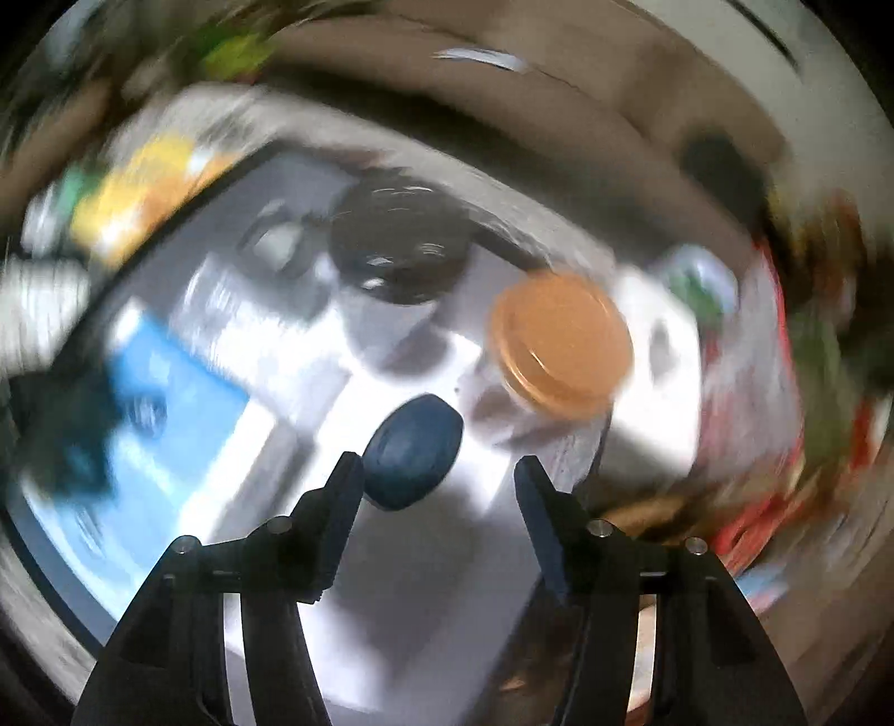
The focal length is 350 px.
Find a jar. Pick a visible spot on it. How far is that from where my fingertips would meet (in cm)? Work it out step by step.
Where the fingertips would meet: at (442, 465), depth: about 12.9 cm
Jar: at (557, 354), depth: about 16.0 cm
Ahead = object depth - fingertip depth = 16.0 - 12.9 = 3.1 cm
Right of the fingertips: about 5.6 cm
Down from the fingertips: about -4.4 cm
Straight-line distance = sqrt(ahead^2 + right^2 + down^2) = sqrt(3.1^2 + 5.6^2 + (-4.4)^2) = 7.8 cm
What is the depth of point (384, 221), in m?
0.16
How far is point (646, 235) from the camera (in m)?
0.78
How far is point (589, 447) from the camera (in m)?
0.18
